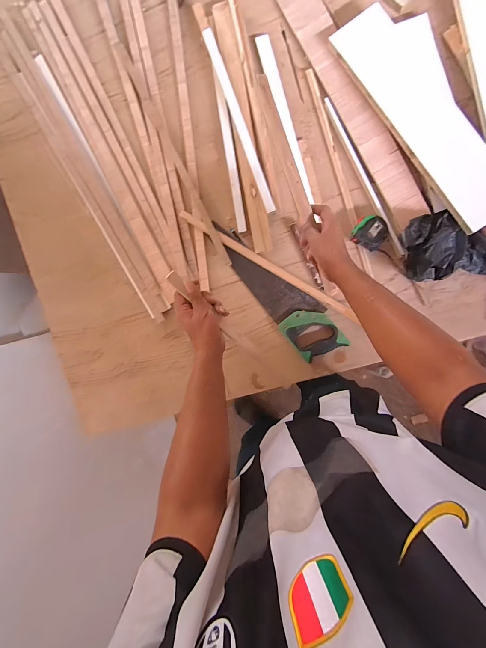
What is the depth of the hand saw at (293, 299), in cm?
69.5
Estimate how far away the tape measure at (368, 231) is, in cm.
65.3
